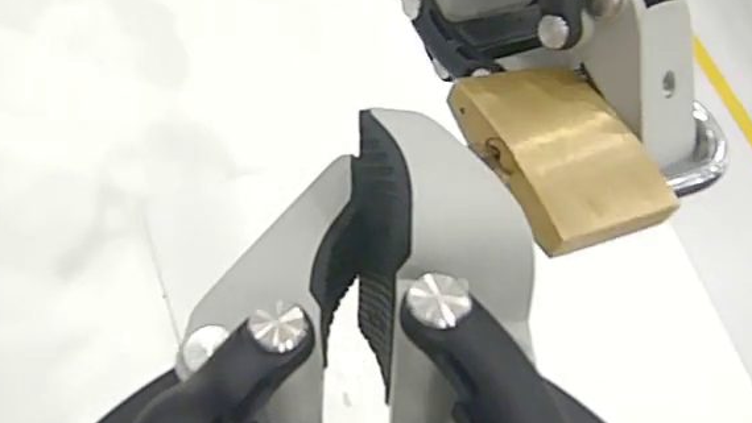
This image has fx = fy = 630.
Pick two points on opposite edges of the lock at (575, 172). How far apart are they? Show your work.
Physical size ≈ 4.7 cm
Edges: (506, 72), (619, 236)
Size in pixels = sqrt((619 - 506)^2 + (236 - 72)^2) = 199 px
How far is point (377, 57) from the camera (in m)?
0.492
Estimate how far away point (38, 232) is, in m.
0.341
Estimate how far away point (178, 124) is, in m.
0.404
